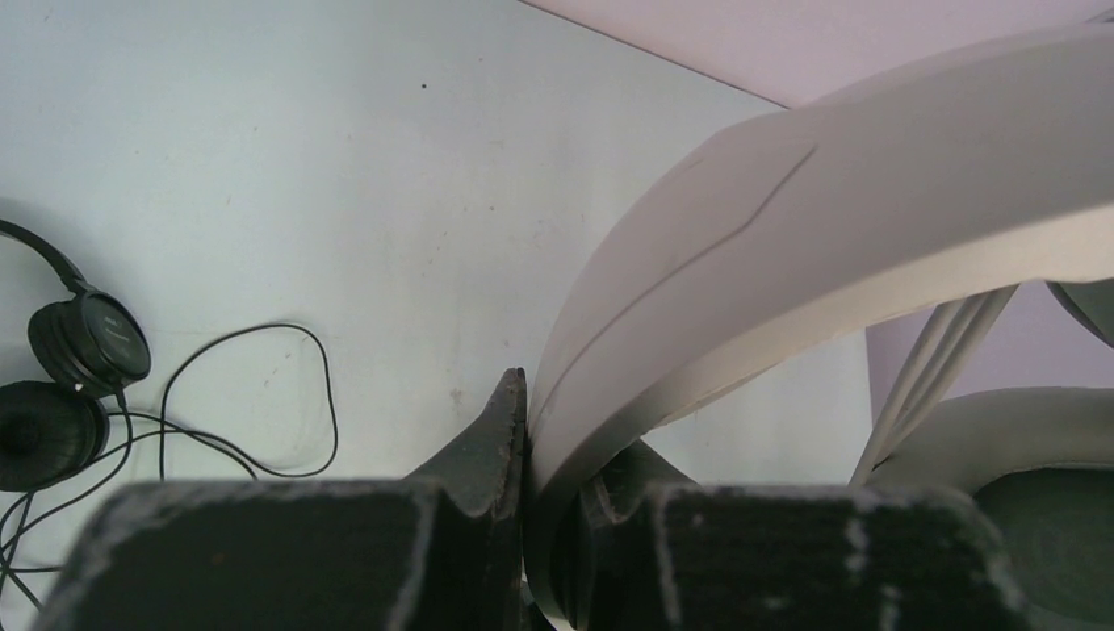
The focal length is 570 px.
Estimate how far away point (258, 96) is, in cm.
47.8
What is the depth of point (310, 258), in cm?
47.7
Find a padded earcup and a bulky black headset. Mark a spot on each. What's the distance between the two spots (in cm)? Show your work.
Padded earcup: pixel (51, 421), depth ≈ 34.8 cm
Bulky black headset: pixel (91, 347), depth ≈ 34.8 cm
Offset in the image plane ≈ 5.2 cm
Depth offset = 34.8 - 34.8 = 0.0 cm
Distance = sqrt(offset in the image plane^2 + depth offset^2) = sqrt(5.2^2 + 0.0^2) = 5.2 cm
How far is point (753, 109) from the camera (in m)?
0.78
